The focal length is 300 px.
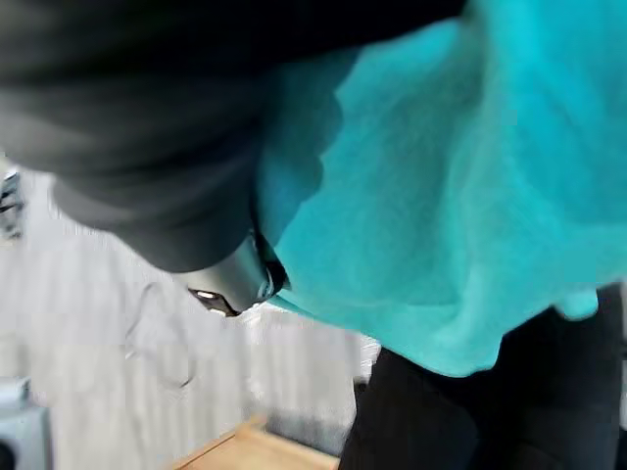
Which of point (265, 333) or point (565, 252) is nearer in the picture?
point (565, 252)

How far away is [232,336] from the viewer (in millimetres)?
936

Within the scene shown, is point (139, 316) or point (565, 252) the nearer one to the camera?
point (565, 252)

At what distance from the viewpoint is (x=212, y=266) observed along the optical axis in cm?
9.0

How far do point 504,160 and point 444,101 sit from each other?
20 mm

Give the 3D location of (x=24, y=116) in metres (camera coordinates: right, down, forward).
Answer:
(-0.051, -0.024, 0.053)

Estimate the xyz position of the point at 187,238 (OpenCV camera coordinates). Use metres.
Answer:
(-0.031, -0.002, 0.077)

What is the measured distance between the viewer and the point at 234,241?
90 mm

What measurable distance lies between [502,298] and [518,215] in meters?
0.026

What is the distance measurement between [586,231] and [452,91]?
0.164ft

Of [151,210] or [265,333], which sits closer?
[151,210]

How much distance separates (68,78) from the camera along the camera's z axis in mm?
47

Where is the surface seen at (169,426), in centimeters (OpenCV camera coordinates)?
(-48.5, 64.4, 105.6)

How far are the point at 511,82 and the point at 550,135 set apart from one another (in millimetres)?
16

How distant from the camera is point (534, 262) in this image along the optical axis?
7.8cm

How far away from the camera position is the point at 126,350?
3.880 ft

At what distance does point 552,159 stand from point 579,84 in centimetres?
1.6

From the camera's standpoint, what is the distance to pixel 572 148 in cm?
6.8

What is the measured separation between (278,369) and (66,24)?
899mm

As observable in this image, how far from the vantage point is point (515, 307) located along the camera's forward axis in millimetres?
87

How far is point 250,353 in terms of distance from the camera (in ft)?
2.964
